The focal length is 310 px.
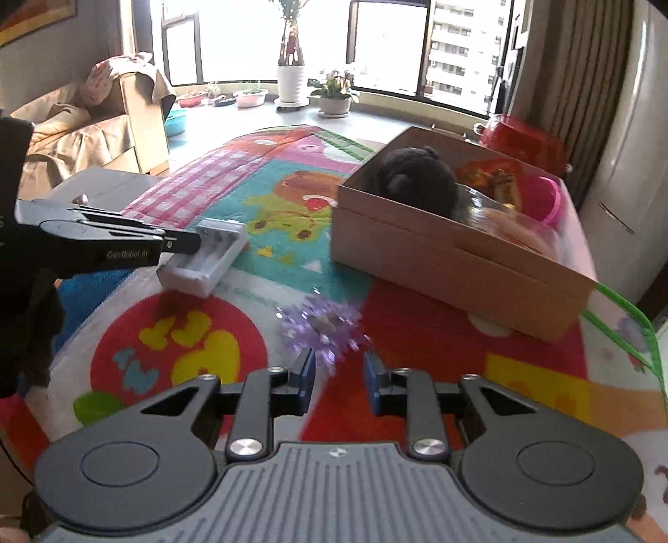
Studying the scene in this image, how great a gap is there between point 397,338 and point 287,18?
3.219 metres

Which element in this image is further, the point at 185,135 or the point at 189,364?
the point at 185,135

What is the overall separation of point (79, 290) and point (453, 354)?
1.026ft

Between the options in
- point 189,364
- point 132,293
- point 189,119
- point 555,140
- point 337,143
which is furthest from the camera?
point 189,119

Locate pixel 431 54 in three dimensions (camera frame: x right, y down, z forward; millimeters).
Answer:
(827, -2055, 2132)

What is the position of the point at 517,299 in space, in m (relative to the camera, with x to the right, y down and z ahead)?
(0.122, 0.010, 0.189)

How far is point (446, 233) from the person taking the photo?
0.615 ft

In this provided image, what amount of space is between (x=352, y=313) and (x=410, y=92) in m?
2.931

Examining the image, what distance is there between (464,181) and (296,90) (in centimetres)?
275.6

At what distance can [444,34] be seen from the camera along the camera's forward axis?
1.956m

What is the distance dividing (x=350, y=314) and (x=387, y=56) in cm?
303.9

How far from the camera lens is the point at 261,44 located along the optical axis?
2556 mm

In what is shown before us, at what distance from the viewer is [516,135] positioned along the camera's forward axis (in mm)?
623

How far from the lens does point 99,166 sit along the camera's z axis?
107.9 cm

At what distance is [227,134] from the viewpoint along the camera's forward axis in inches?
83.75

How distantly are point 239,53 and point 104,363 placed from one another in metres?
3.817

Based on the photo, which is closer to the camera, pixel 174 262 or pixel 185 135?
pixel 174 262

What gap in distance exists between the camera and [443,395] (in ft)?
0.279

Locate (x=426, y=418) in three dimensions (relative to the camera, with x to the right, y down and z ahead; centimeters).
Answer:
(2.1, 3.2, 6.9)

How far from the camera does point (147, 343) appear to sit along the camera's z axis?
0.184 metres

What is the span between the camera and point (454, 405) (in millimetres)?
84

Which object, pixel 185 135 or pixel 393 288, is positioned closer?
pixel 393 288

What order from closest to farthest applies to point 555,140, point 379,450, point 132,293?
point 379,450
point 132,293
point 555,140
